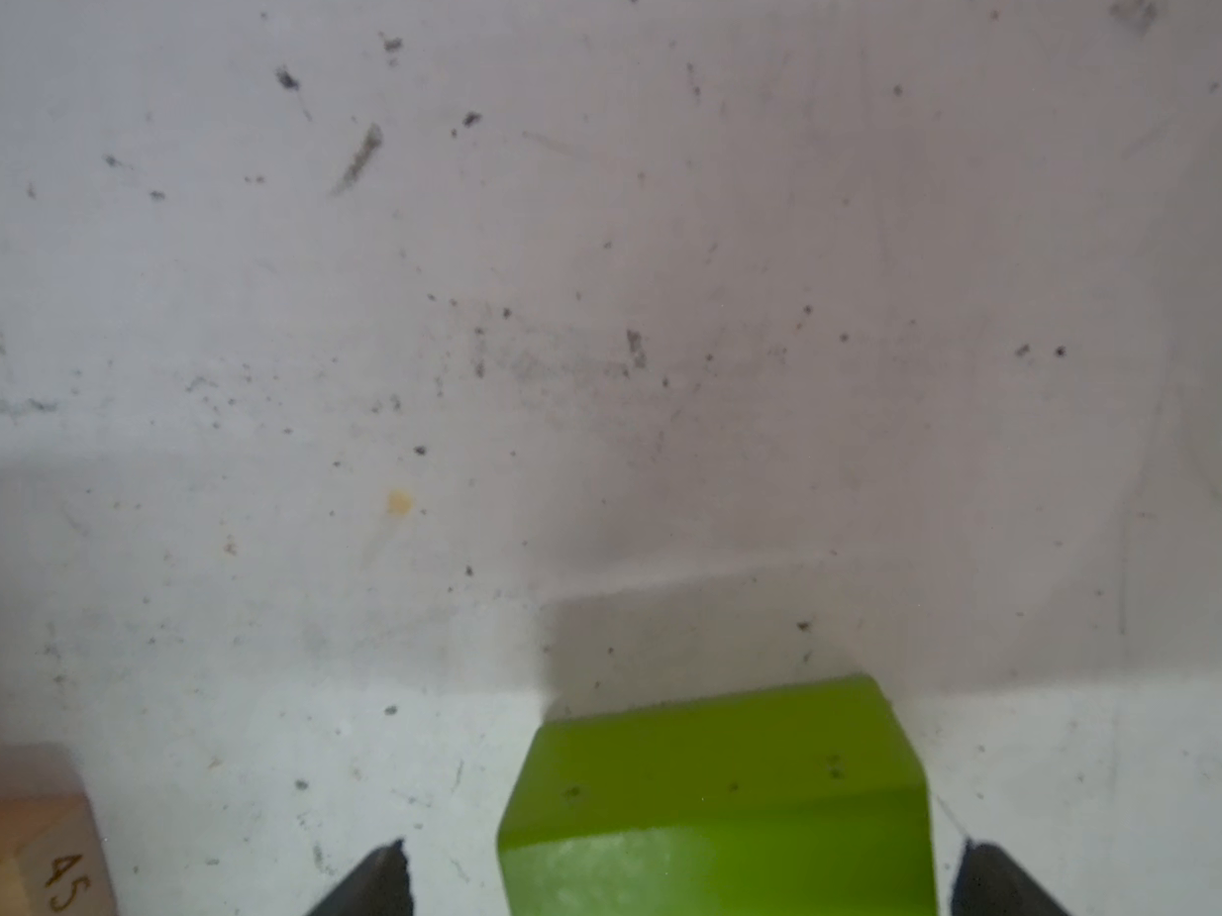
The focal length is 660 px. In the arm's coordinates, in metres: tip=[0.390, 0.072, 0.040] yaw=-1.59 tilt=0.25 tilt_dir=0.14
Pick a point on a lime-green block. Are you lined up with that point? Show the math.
Lime-green block: pixel (717, 841)
Where the gripper would land: (675, 884)
Gap right in the picture ~ 0.006 m
Gap up in the picture ~ 0.008 m
Picture right, in the arm's axes = (cos(yaw), sin(yaw)) = (cos(-1.59), sin(-1.59)) = (-0.019, -1.000)
Picture up, in the arm's axes = (-sin(yaw), cos(yaw)) = (1.000, -0.019)
Move = gap right * picture right + gap up * picture up = 0.006 * (-0.019, -1.000) + 0.008 * (1.000, -0.019) = (0.008, -0.006) m
Goal = tip + move = (0.390, 0.072) + (0.008, -0.006) = (0.398, 0.066) m
Length of the move = sqrt(0.008**2 + (-0.006)**2) = 0.010 m
Lined up (within 0.02 m)? 0.010 < 0.02, so yes
